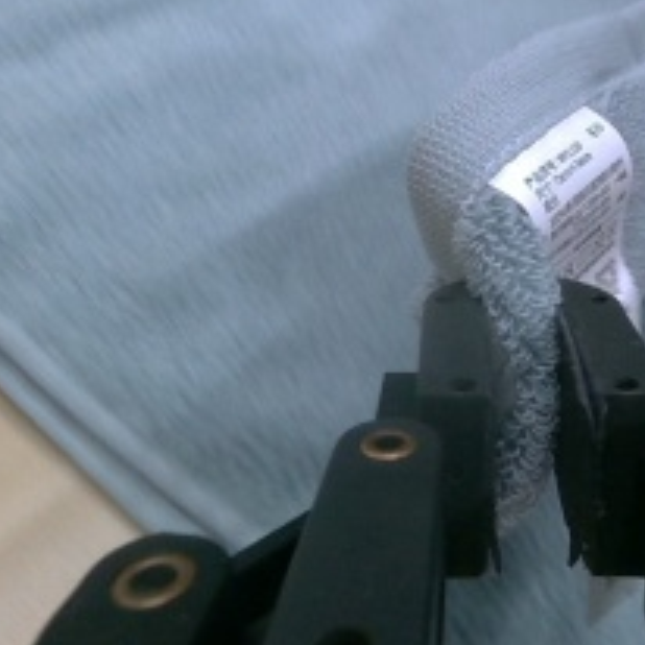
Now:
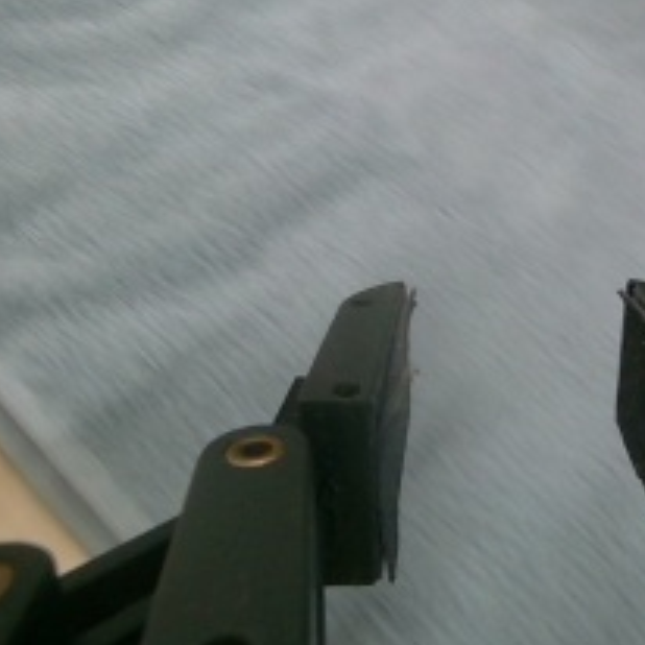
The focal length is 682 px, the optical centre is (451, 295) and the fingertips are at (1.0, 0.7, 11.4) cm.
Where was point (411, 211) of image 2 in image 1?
[212, 31]
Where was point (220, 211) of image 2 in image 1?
[19, 18]
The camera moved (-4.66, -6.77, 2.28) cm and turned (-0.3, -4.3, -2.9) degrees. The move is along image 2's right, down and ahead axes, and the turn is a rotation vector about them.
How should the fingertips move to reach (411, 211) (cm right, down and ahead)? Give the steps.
Match in image 1: (212, 31)
Lens distortion: small
With the camera's turn undone = (212, 31) rotated by (0.3, 4.3, 2.9) degrees = (281, 23)
Parallax in y = 23 − 211 = -188 px
Pixels from centre = 23 − 295 = -272 px
Depth = (focal length × move down − pixels from centre × move ahead) / parallax = (682 × (-6.77) − (-272) × 2.28) / (-188) = (-4617.14 − (-620.16)) / (-188) = -3996.98 / (-188) = 21.3 cm
Right of the camera = (x − centre x) × depth / focal length = (411 − 451) × 21.3 / 682 = -1.2 cm
Down from the camera = (y − centre y) × depth / focal length = (211 − 295) × 21.3 / 682 = -2.6 cm
Offset = (right, down, depth) − fingertips = (-1.2, -2.6, 21.3) − (1.0, 0.7, 11.4) = (-2.2, -3.3, 9.9) cm
If I closed now, would that point be between the fingertips? no
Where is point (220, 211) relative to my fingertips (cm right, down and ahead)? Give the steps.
Match in image 1: (19, 18)
Lens distortion: small
With the camera's turn undone = (19, 18) rotated by (0.3, 4.3, 2.9) degrees = (101, 6)
Parallax in y = 6 − 211 = -205 px
Pixels from centre = 6 − 295 = -289 px
Depth = (focal length × move down − pixels from centre × move ahead) / parallax = (682 × (-6.77) − (-289) × 2.28) / (-205) = (-4617.14 − (-658.92)) / (-205) = -3958.22 / (-205) = 19.3 cm
Right of the camera = (x − centre x) × depth / focal length = (220 − 451) × 19.3 / 682 = -6.5 cm
Down from the camera = (y − centre y) × depth / focal length = (211 − 295) × 19.3 / 682 = -2.4 cm
Offset = (right, down, depth) − fingertips = (-6.5, -2.4, 19.3) − (1.0, 0.7, 11.4) = (-7.5, -3.1, 7.9) cm
If I closed now, would that point be between the fingertips? no
